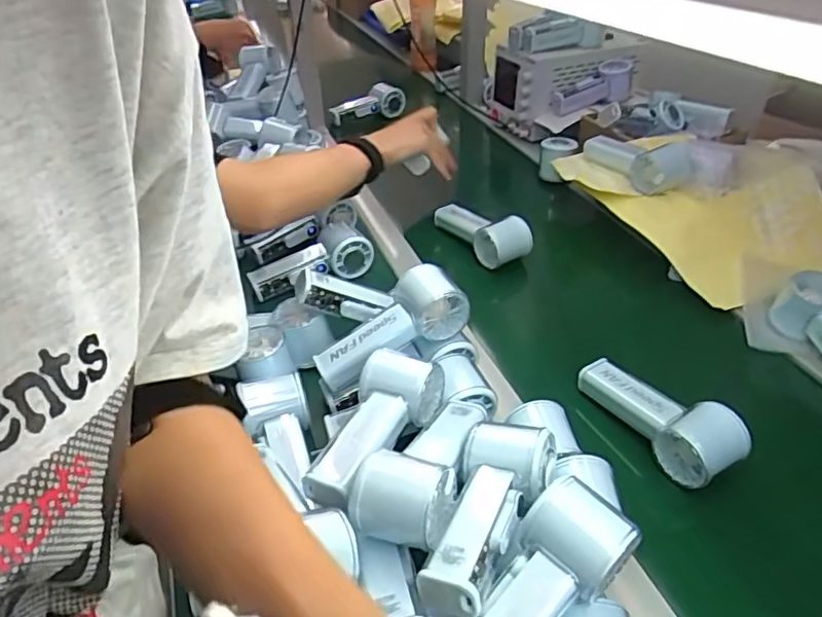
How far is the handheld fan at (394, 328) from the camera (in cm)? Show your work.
Endpoints: (332, 393), (452, 281)
Real size ≈ 15.9 cm
Size in the image = √((452 − 332)² + (393 − 281)²) = 164 px
Focal length ≈ 610 px
Distance from the camera = focal length × real size / size in the image = 610 × 15.9 / 164 = 59.1 cm
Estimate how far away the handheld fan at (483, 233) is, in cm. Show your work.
Endpoints: (434, 224), (533, 242)
Real size ≈ 13.6 cm
Size in the image = √((533 − 434)² + (242 − 224)²) = 101 px
Distance from the camera = focal length × real size / size in the image = 610 × 13.6 / 101 = 82.1 cm
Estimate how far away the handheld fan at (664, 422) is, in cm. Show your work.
Endpoints: (601, 358), (718, 473)
Real size ≈ 15.3 cm
Size in the image = √((718 − 601)² + (473 − 358)²) = 164 px
Distance from the camera = focal length × real size / size in the image = 610 × 15.3 / 164 = 56.9 cm
